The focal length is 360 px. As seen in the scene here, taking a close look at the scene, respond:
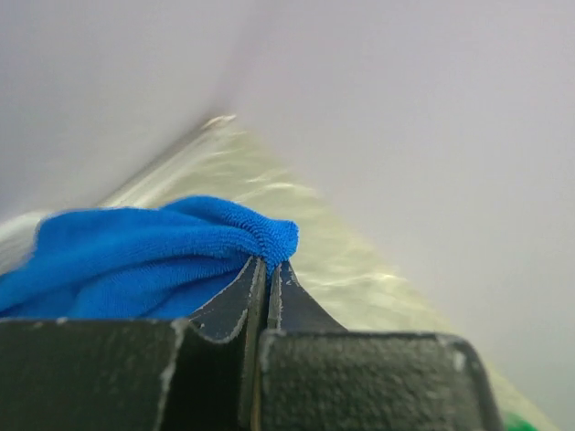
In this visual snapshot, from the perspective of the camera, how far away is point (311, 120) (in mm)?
630

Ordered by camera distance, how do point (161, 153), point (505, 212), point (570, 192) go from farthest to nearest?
point (161, 153) > point (505, 212) > point (570, 192)

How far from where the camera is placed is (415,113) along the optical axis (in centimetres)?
51.4

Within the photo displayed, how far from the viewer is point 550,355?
0.659 meters

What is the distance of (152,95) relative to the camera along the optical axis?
0.471 meters

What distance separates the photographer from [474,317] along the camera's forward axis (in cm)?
70.9

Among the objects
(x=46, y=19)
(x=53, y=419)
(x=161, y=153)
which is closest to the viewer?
(x=53, y=419)

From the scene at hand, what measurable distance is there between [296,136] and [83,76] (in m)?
0.397

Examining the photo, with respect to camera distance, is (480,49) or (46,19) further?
(480,49)

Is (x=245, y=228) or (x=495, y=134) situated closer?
(x=245, y=228)

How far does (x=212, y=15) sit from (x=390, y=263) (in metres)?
0.559

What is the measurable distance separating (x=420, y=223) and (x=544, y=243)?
18.4 cm

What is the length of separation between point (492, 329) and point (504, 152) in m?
0.405

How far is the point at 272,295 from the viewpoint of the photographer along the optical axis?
0.096m

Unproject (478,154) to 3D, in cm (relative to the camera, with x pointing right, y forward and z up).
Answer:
(26.7, 49.8, 8.5)

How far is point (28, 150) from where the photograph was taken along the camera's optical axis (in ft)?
1.175

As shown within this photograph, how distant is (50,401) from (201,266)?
0.130 meters

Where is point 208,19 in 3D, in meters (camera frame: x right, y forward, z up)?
(-0.099, 0.446, 0.245)

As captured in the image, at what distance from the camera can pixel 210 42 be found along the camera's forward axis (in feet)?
1.620

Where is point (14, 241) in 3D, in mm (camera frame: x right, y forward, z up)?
(-329, 425, -31)

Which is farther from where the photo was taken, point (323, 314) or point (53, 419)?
point (323, 314)

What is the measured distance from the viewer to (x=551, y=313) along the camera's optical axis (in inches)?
23.54

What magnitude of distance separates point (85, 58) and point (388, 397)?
1.281ft
